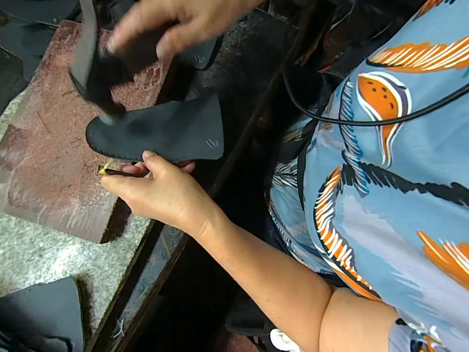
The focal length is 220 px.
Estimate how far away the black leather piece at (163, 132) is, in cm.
27.9
